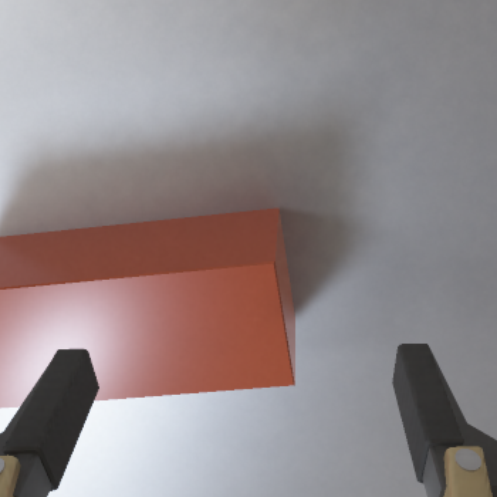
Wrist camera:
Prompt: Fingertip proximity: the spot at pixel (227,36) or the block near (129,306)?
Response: The block near (129,306).

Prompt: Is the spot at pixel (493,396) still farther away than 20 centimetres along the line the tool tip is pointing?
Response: No.

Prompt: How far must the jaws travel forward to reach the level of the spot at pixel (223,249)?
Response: ~5.2 centimetres.

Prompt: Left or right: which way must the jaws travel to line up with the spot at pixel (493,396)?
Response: Right.

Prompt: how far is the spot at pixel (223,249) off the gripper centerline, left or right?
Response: Left by 1.0 centimetres.

